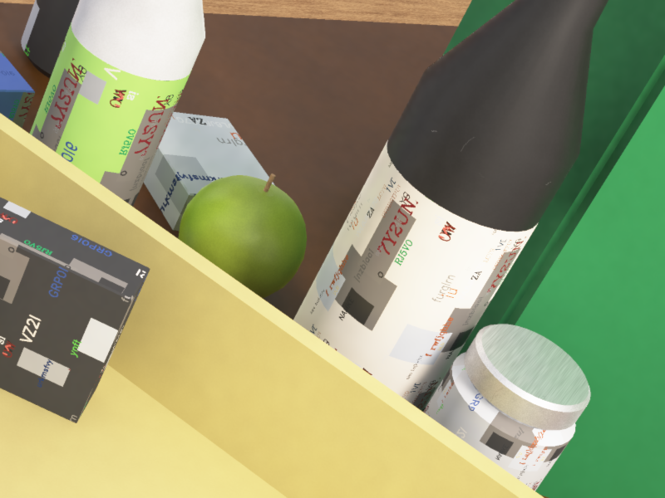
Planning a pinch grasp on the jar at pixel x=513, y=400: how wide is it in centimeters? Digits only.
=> 6.1
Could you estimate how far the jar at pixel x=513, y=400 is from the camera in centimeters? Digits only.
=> 58.7
